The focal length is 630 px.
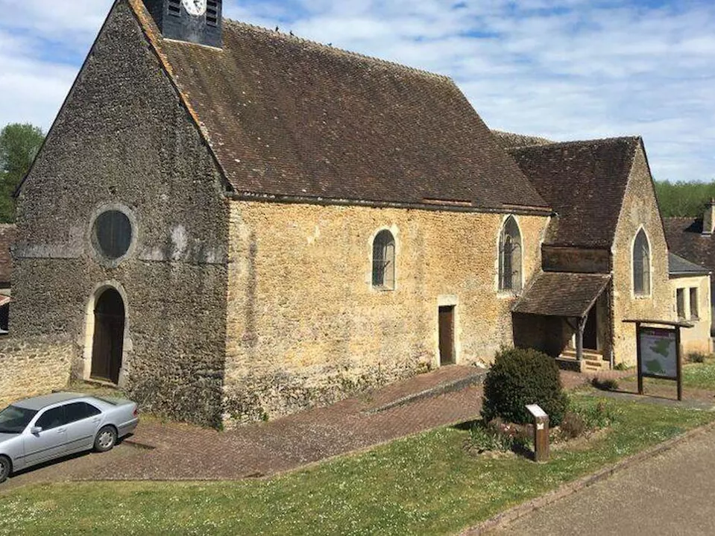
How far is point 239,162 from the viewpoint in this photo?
15450 millimetres

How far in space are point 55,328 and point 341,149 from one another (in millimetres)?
9741

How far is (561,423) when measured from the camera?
13300 millimetres

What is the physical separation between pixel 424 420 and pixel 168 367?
6399 mm

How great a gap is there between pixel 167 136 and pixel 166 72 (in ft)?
5.41

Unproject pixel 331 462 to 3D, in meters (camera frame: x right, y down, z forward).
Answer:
(-0.49, 3.72, 12.19)

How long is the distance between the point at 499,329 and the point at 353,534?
14.1 metres

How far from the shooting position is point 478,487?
410 inches

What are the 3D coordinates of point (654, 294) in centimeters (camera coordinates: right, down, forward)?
(1129, 99, 2359)

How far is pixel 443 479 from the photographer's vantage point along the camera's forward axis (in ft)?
35.4

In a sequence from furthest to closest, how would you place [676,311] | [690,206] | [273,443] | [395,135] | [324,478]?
[690,206] → [676,311] → [395,135] → [273,443] → [324,478]

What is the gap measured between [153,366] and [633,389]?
43.8ft

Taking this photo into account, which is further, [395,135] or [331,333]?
[395,135]

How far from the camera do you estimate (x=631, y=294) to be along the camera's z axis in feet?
73.0

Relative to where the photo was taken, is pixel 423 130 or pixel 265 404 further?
pixel 423 130

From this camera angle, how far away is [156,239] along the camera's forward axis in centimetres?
1640

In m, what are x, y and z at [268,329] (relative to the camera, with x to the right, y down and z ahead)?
(-2.15, 1.49, 15.57)

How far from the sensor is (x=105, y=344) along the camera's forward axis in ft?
58.9

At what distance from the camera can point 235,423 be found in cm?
1484

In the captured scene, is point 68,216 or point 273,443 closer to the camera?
point 273,443

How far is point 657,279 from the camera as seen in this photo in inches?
938

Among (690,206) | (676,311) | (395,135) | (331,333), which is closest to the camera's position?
(331,333)

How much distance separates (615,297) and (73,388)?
17.1 metres
